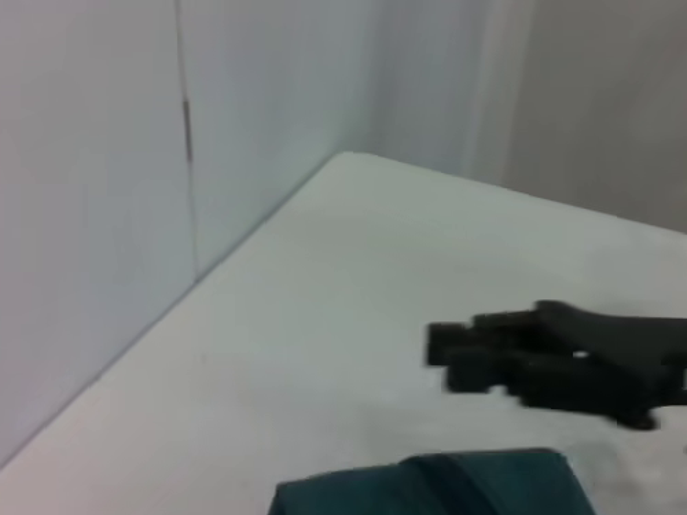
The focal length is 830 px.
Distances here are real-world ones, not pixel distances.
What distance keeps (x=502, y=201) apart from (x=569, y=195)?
725 mm

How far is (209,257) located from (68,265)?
16.3 cm

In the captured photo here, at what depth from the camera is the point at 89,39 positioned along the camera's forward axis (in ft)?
1.419

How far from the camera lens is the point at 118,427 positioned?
0.503 m

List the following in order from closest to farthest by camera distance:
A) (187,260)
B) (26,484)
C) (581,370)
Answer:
(581,370)
(26,484)
(187,260)

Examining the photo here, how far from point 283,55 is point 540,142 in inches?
33.63

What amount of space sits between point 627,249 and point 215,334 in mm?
357

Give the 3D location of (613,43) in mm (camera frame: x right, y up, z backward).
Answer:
(431, 343, -1347)

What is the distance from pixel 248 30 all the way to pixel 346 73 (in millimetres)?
199

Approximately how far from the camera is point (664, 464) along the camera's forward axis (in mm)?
513

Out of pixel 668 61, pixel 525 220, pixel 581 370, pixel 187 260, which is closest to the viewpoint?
pixel 581 370

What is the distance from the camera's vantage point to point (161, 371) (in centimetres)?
54.3

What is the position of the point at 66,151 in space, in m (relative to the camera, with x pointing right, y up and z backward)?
(-0.145, 0.056, -0.442)

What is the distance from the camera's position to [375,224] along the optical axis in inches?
27.76

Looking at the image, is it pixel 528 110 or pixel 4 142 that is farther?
pixel 528 110

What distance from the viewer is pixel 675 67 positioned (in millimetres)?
1329

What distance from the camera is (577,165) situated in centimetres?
139.7

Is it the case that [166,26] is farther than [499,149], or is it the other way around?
[499,149]

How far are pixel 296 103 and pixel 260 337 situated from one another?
0.210 metres

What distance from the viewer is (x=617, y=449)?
52.1 cm

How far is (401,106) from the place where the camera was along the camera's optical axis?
36.59 inches

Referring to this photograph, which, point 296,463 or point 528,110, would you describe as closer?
point 296,463

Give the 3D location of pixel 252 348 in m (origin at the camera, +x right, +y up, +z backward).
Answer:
(-0.062, -0.062, -0.570)
